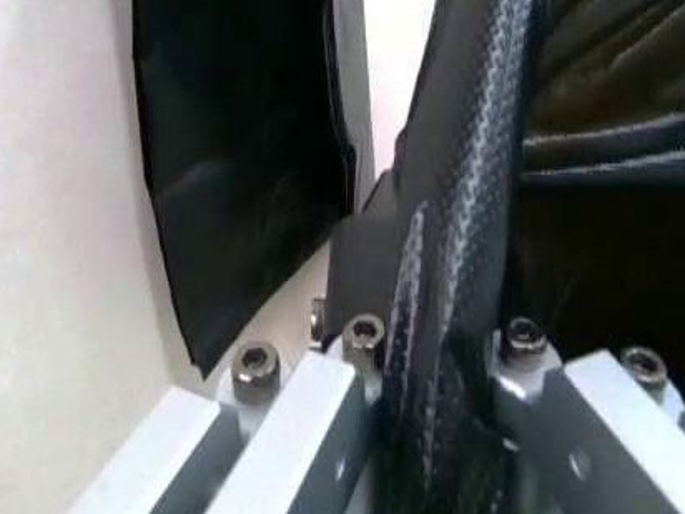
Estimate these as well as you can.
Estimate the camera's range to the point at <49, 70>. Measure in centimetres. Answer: 32.3 cm.
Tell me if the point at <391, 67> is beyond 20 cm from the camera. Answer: Yes.
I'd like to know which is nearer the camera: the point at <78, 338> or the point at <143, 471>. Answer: The point at <143, 471>.
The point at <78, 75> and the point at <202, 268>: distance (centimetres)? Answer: 11.9 cm.
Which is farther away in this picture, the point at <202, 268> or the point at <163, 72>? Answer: The point at <202, 268>.
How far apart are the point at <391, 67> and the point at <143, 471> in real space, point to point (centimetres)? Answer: 43.8 cm.
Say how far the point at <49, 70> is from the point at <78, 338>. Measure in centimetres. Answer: 14.5 cm.
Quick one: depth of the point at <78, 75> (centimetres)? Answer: 33.4 cm.
